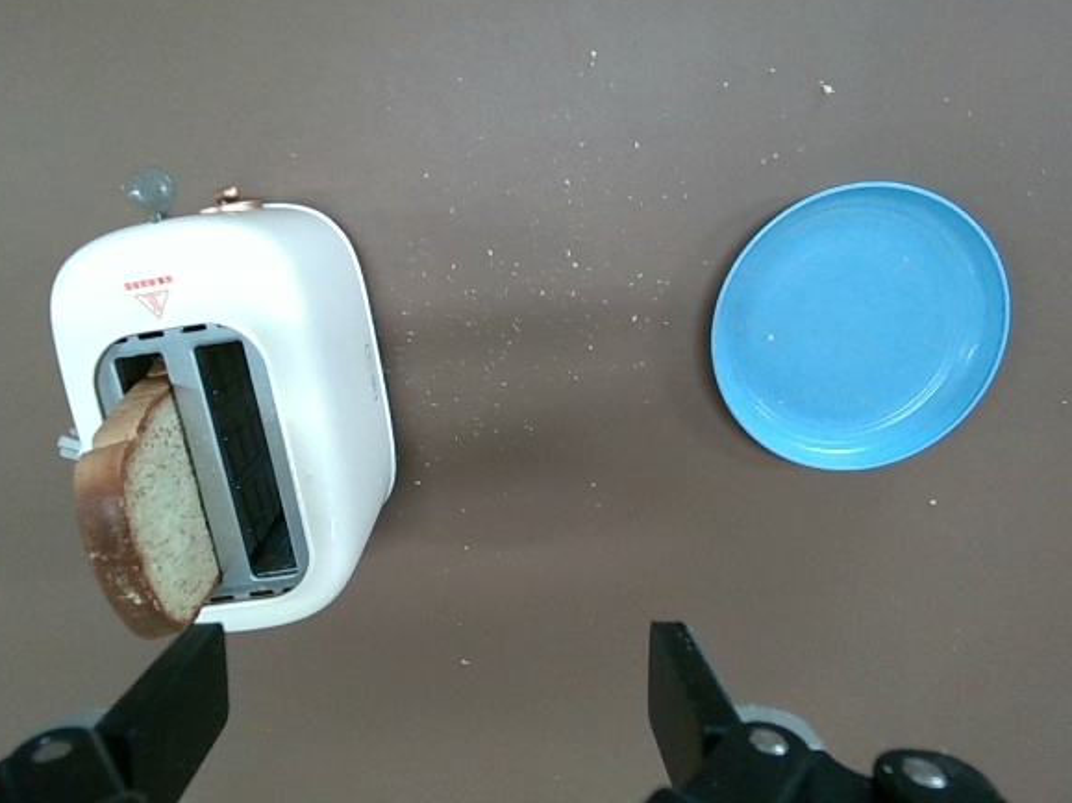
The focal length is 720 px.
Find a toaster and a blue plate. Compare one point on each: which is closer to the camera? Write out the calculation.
Toaster: pixel (243, 295), depth ≈ 33.9 cm
Blue plate: pixel (863, 311), depth ≈ 49.3 cm
Comparison: 33.9 < 49.3
Answer: toaster
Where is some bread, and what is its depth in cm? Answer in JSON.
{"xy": [139, 507], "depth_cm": 30.6}
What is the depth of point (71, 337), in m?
0.345
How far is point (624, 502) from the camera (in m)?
0.537
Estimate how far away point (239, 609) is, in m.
0.379
